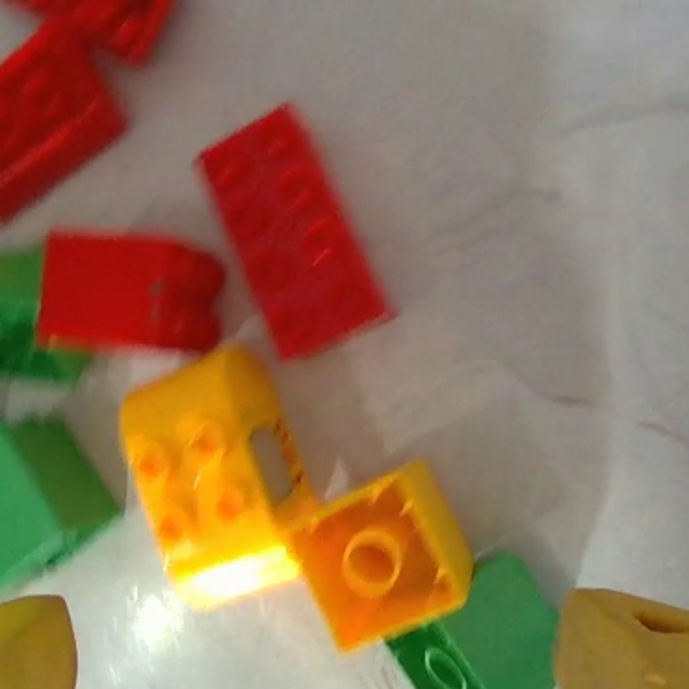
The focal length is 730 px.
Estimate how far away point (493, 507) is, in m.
0.20
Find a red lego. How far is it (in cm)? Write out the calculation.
Pixel: (316, 290)
Edges: (239, 130), (338, 338)
Apparent size = sqrt((338 - 239)^2 + (338 - 130)^2) = 230 px
Physical size ≈ 6.3 cm
Distance = focal length * physical size / apparent size = 730 * 6.3 / 230 = 20.0 cm
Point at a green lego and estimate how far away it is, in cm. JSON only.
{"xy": [478, 663], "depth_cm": 16.8}
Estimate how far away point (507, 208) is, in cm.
19.8
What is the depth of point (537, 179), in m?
0.20
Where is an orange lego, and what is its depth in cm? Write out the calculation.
Pixel: (381, 552)
Edges: (352, 492), (417, 625)
Apparent size = sqrt((417 - 352)^2 + (625 - 492)^2) = 148 px
Physical size ≈ 3.2 cm
Distance = focal length * physical size / apparent size = 730 * 3.2 / 148 = 15.8 cm
